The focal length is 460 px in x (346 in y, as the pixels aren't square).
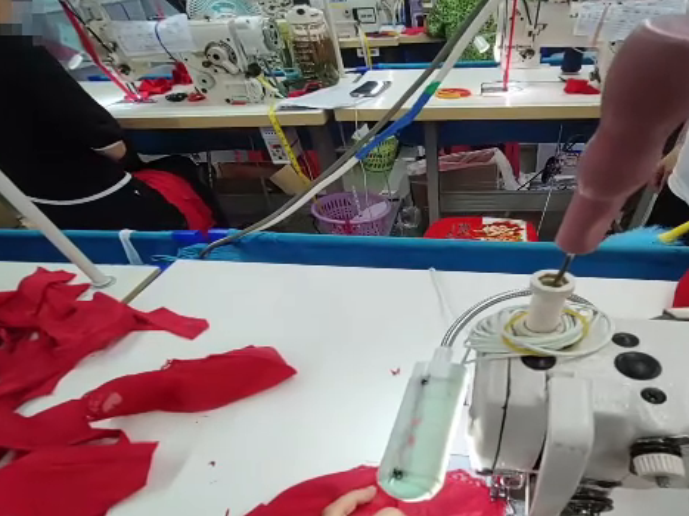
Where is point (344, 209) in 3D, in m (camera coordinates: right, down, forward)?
(0.012, -0.225, 1.785)

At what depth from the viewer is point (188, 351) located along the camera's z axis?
0.50 metres

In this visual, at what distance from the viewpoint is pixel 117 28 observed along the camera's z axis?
1435 millimetres

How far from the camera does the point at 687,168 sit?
0.74m

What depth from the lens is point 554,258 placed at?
62.5 cm

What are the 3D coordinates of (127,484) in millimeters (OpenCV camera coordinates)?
(-166, 230, 349)

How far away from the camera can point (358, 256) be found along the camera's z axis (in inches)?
28.42

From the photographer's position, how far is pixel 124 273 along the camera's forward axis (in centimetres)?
70.6

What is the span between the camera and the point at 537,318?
167mm

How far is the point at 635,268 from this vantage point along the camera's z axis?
23.24 inches

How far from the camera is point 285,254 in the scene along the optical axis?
0.76 meters

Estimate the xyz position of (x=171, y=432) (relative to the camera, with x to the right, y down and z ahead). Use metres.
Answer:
(-0.150, 0.202, 0.404)
